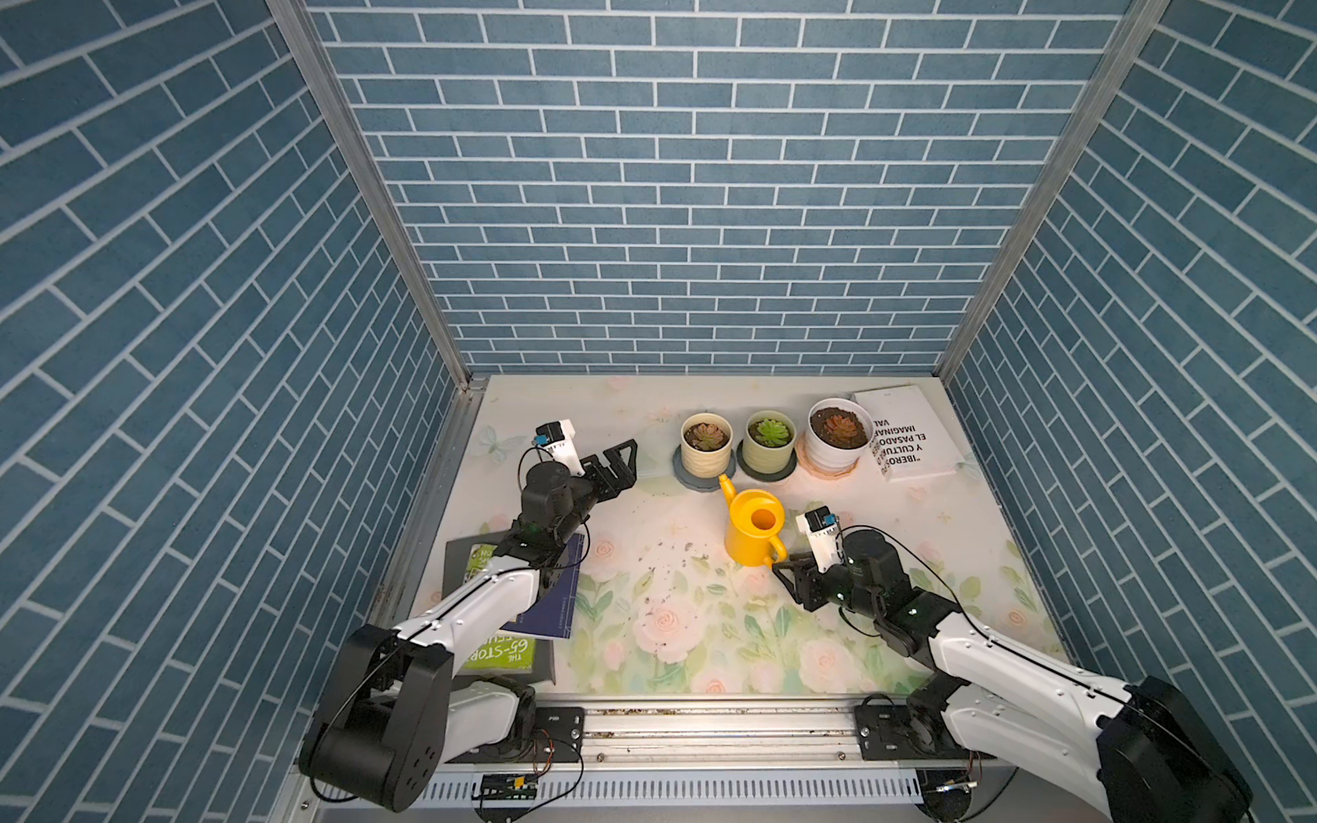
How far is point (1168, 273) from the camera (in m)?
0.69
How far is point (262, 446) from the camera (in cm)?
67.3
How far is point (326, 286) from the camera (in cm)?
79.2
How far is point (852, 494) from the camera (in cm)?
104.9
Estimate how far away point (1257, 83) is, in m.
0.59
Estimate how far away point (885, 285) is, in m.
1.08
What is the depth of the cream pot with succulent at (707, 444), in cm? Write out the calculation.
Actual span ~ 13.9 cm
Endpoints: (707, 409), (707, 478)
Apparent span = 478 - 409 = 69 px
Focal length ~ 500 px
Distance = focal length * actual span / apparent span = 500 * 13.9 / 69 = 100.7 cm
